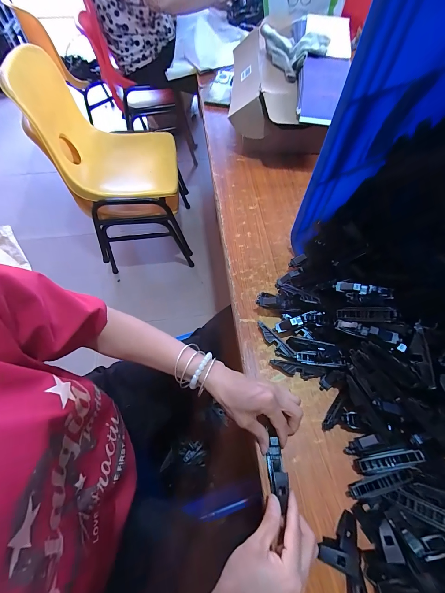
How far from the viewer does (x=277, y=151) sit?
23.38 inches

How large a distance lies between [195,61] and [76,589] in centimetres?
113.4

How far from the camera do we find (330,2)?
71.4 centimetres

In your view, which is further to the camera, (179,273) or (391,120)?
(179,273)

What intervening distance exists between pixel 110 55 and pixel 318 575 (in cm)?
165.7

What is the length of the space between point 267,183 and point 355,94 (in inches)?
12.59

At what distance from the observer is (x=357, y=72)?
25.3 cm

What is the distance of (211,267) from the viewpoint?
1.09 meters

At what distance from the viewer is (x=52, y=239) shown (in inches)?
47.92

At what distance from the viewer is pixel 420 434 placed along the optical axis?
1.062 ft

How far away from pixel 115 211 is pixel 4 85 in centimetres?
36.9

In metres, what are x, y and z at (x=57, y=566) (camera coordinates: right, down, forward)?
(-0.146, 0.239, 0.230)

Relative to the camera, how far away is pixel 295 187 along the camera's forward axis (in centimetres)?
56.7

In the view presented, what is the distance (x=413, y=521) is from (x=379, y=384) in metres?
0.15

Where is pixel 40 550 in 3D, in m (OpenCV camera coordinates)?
(-0.140, 0.195, 0.200)

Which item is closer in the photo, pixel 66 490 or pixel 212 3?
pixel 66 490

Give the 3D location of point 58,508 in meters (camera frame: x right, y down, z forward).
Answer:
(-0.151, 0.196, 0.240)

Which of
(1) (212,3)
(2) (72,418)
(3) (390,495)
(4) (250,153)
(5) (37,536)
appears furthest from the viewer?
(1) (212,3)

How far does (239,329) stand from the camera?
432 millimetres

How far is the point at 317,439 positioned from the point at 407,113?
452 millimetres

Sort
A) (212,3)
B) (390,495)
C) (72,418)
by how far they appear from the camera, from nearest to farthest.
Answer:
(72,418)
(390,495)
(212,3)

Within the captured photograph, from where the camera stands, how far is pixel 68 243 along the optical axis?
1246 mm

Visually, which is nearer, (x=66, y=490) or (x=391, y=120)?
(x=66, y=490)
